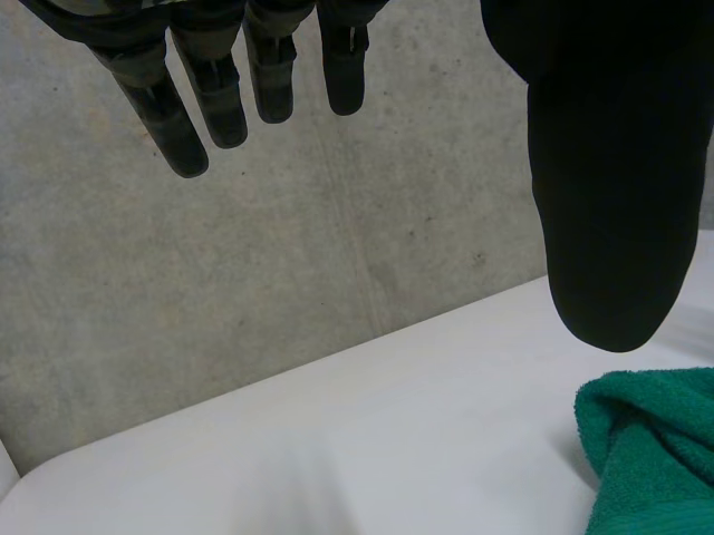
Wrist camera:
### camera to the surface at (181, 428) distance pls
24.0 inches.

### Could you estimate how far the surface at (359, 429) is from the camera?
19.4 inches.

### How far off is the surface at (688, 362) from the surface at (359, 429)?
13.8 inches.

